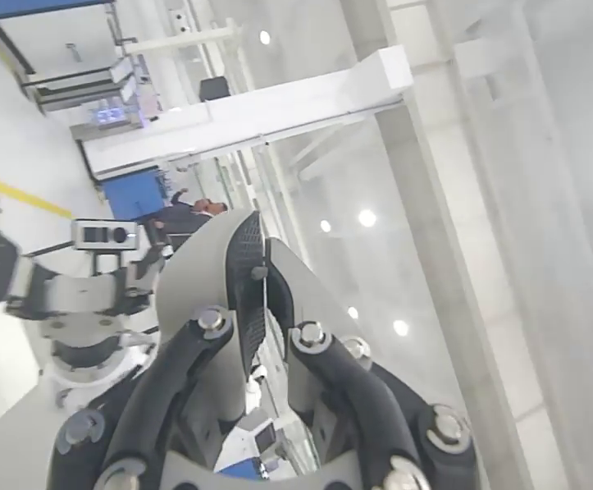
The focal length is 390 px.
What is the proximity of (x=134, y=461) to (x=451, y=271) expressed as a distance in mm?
3416

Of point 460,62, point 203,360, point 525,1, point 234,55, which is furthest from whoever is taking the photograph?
point 234,55

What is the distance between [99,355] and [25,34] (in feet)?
11.594

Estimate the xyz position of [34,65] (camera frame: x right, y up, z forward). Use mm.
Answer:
(-2365, 1624, 3123)

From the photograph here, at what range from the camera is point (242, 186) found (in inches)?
174.22

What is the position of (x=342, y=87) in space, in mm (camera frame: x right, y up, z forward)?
(359, 1239, 2999)

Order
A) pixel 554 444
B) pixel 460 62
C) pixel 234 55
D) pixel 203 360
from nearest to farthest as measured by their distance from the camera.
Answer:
1. pixel 203 360
2. pixel 460 62
3. pixel 554 444
4. pixel 234 55

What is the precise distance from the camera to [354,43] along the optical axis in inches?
128.12

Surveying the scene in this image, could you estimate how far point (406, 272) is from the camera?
351.2cm

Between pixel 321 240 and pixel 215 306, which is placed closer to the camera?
pixel 215 306

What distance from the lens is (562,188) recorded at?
2.529 m

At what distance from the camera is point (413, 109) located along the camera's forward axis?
9.341ft

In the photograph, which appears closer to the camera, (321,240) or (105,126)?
(105,126)

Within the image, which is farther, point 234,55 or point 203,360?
point 234,55

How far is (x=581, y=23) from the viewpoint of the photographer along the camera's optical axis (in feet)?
7.041

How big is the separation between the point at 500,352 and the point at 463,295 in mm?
485

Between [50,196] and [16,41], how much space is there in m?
1.278

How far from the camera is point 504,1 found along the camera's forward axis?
8.004 ft

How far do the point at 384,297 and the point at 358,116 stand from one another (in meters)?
1.736

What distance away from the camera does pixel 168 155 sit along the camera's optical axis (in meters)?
2.900

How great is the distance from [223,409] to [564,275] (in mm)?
3159

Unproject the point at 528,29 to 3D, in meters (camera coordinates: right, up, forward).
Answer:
(1.416, 1.319, 2.395)

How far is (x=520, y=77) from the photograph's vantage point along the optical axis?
2.525 m
